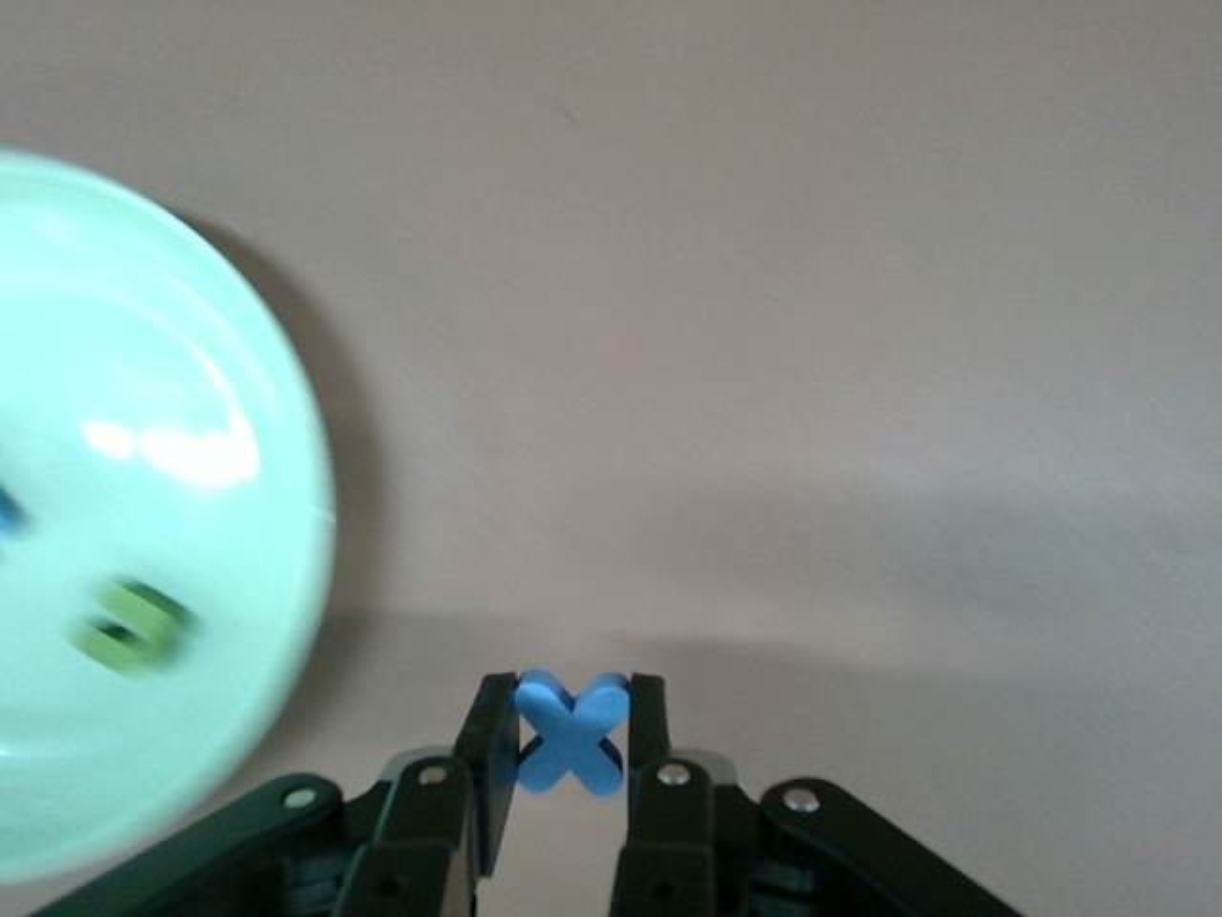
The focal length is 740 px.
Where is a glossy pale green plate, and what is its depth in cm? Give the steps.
Position in the image: (163, 447)
Edges: (167, 213), (167, 824)
Size in the image = 824 - 213 = 611 px
Real size ≈ 16.9 cm
Depth = focal length × real size / size in the image = 740 × 16.9 / 611 = 20.5 cm
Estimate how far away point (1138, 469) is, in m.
0.229
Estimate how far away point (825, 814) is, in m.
0.106
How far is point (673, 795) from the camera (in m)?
0.113
